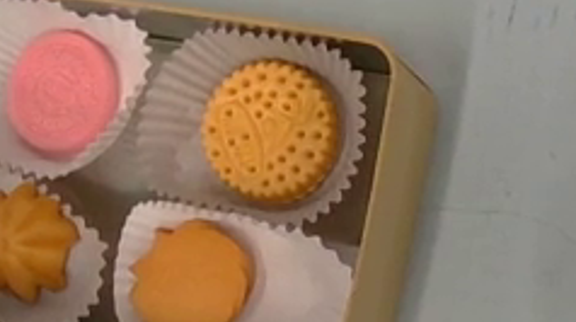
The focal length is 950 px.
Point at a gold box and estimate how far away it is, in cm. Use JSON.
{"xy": [369, 228], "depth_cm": 27.8}
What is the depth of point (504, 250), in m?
0.312
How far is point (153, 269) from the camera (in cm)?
32.2
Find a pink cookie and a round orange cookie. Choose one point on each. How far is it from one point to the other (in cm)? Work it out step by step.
Pink cookie: pixel (61, 90), depth: about 34.4 cm
Round orange cookie: pixel (272, 119), depth: about 31.8 cm
Offset in the image plane: about 8.3 cm
Depth offset = 34.4 - 31.8 = 2.6 cm
Straight-line distance = sqrt(offset in the image plane^2 + depth offset^2) = sqrt(8.3^2 + 2.6^2) = 8.7 cm
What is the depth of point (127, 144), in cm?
34.3
